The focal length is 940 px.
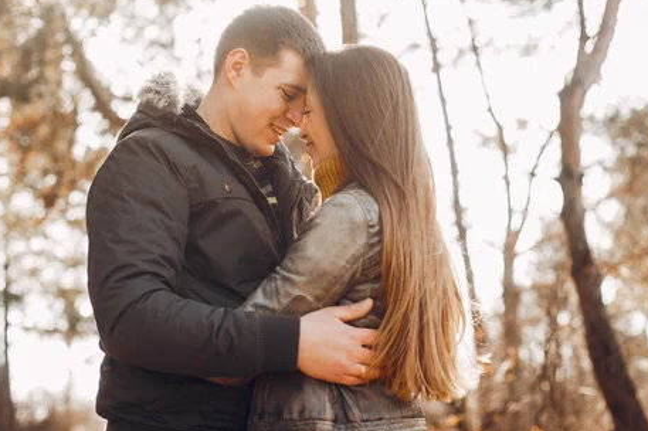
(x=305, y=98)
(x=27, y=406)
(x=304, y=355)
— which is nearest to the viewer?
(x=304, y=355)

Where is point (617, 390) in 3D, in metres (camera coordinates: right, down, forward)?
(2.37, 1.41, 7.56)

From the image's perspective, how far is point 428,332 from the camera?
2557 millimetres

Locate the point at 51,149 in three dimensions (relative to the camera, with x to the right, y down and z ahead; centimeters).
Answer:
(-387, -94, 1346)

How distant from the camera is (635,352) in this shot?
18493 millimetres

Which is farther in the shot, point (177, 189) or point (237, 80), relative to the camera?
point (237, 80)

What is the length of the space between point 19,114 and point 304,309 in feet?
37.6

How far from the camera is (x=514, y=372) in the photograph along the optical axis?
9.41 meters

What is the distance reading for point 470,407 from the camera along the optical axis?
9.22m

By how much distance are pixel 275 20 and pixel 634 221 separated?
1412 centimetres

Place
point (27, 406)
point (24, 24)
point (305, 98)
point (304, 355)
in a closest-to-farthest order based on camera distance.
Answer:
1. point (304, 355)
2. point (305, 98)
3. point (24, 24)
4. point (27, 406)

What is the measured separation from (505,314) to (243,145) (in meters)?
7.56

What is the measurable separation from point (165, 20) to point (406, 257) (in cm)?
1115

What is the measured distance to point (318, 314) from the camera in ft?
8.14

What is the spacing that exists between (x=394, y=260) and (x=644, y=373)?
85.3 feet

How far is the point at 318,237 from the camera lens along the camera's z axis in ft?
8.16

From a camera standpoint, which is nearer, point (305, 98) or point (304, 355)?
point (304, 355)

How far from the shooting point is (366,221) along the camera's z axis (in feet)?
8.29

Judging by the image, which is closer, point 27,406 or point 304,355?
point 304,355

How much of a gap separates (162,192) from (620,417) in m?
5.96

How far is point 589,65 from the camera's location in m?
7.80

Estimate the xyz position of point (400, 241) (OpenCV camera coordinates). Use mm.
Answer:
(207, 71, 2539)

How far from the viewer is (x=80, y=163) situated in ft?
44.2
